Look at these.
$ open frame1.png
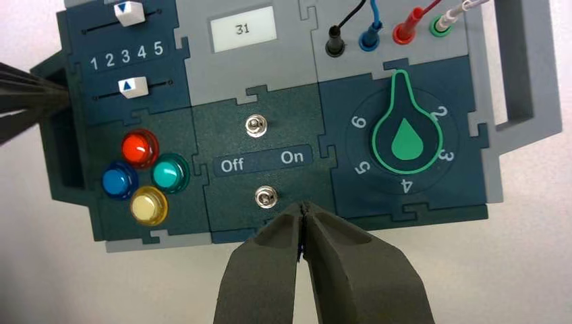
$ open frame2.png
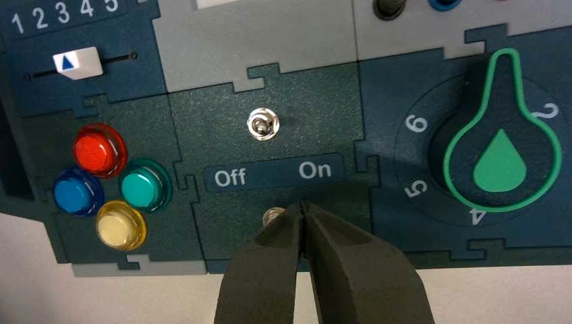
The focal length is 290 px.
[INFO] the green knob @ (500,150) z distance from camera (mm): 112
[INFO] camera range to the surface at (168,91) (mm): 152
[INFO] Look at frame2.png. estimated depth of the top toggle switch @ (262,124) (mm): 147
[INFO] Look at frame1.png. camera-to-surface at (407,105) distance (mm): 175
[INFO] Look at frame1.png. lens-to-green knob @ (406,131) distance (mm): 176
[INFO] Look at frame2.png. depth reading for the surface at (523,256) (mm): 140
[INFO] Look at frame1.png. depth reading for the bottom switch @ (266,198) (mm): 214
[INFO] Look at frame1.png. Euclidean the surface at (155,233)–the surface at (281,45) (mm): 180
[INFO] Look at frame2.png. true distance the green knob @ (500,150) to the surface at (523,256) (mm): 67
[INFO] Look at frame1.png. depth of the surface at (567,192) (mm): 253
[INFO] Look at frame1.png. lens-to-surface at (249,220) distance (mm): 219
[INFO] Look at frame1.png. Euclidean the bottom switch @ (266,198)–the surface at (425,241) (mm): 170
